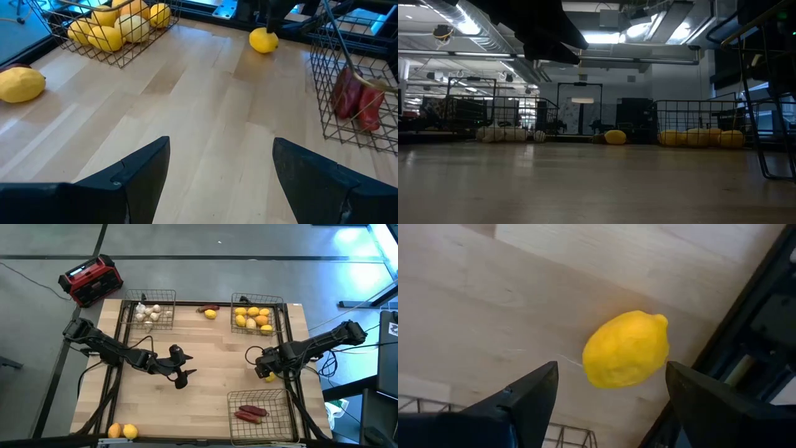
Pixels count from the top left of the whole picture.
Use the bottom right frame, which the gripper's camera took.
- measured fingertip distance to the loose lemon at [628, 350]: 0.9 inches
